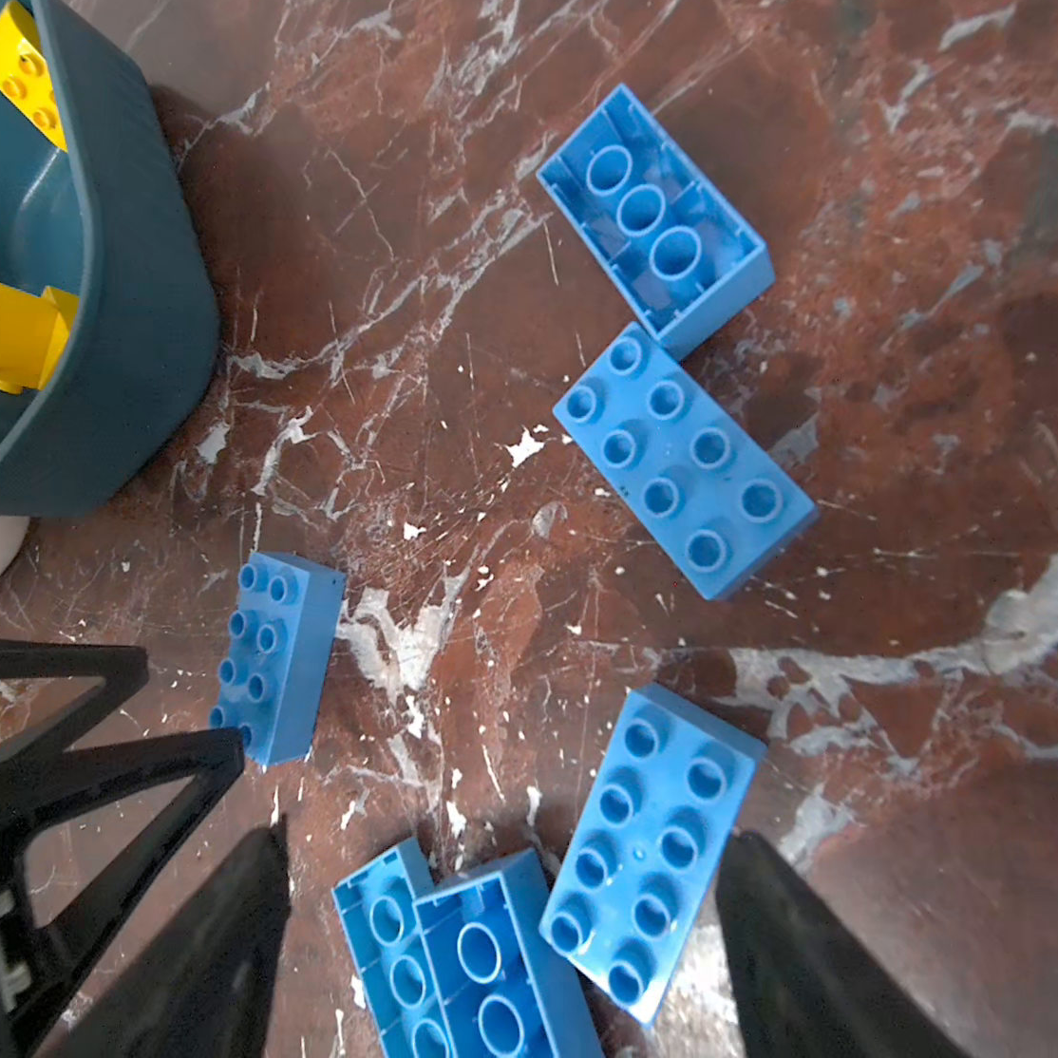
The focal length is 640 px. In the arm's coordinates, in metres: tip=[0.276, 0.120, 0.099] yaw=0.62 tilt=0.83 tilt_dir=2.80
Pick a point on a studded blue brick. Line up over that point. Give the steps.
Studded blue brick: at (710, 494)
Spot straight below the gripper: (642, 766)
Gap right in the image ≈ 0.019 m
Gap up in the image ≈ 0.060 m
Image right, in the arm's axes = (cos(yaw), sin(yaw)) = (cos(0.62), sin(0.62)) = (0.814, 0.581)
Image up, in the arm's axes = (-sin(yaw), cos(yaw)) = (-0.581, 0.814)
Move = gap right * image right + gap up * image up = 0.019 * (0.814, 0.581) + 0.060 * (-0.581, 0.814) = (-0.019, 0.060) m
New position = tip + move = (0.276, 0.120) + (-0.019, 0.060) = (0.257, 0.180) m
Distance to move = sqrt((-0.019)^2 + 0.060^2) = 0.063 m
Lined up before the move (within 0.02 m)? 0.063 >= 0.02, so no
